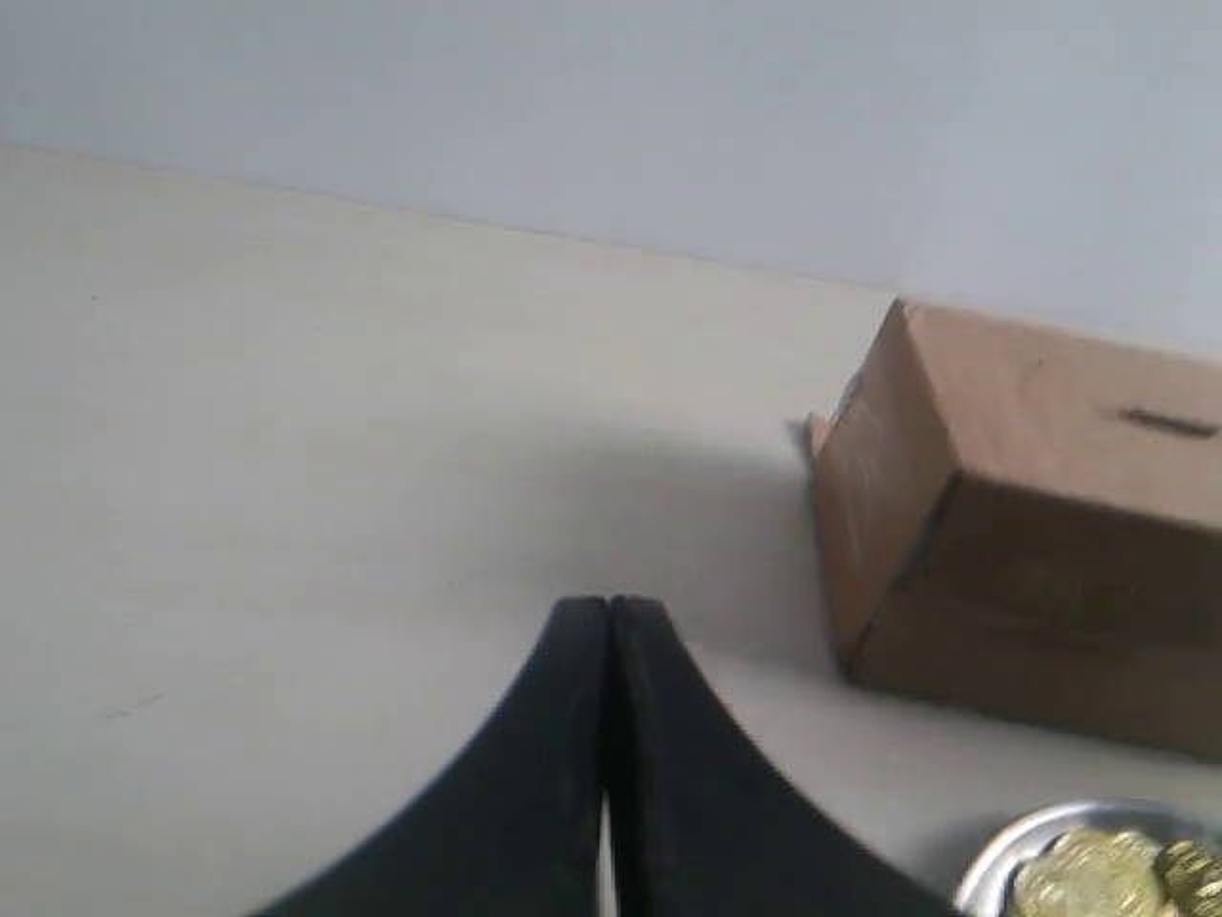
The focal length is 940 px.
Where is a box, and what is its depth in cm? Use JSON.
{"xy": [1012, 518], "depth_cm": 32.3}
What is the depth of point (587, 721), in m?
0.086
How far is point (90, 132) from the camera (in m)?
0.634
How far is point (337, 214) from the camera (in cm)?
63.9
